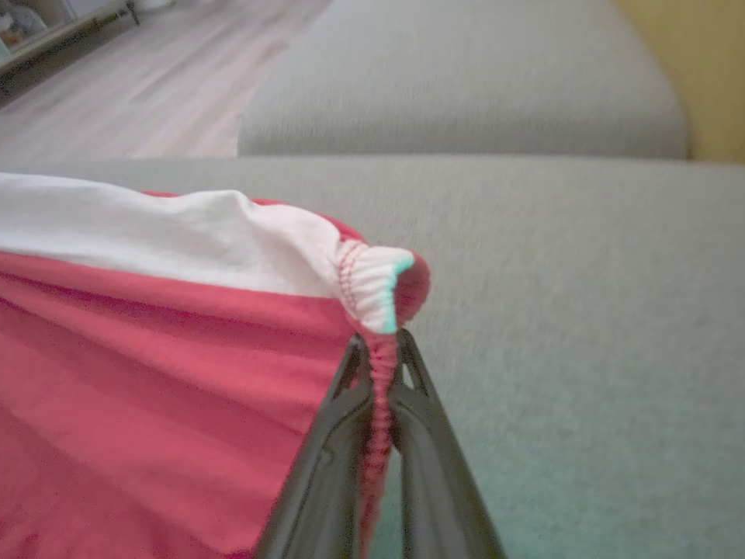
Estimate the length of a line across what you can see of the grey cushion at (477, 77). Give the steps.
Actual size ≈ 49.7 cm
Edge pixels: (270, 76), (665, 79)
Apparent size = √((665 - 270)² + (79 - 76)²) = 395 px
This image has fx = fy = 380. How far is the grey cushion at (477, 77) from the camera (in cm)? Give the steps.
Distance = focal length · actual size / apparent size = 380 · 49.7 / 395 = 47.8 cm
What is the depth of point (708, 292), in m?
0.190
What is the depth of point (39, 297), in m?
0.169
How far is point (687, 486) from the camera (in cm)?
13.7
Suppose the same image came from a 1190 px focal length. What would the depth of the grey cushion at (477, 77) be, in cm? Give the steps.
Distance = focal length · actual size / apparent size = 1190 · 49.7 / 395 = 149.7 cm
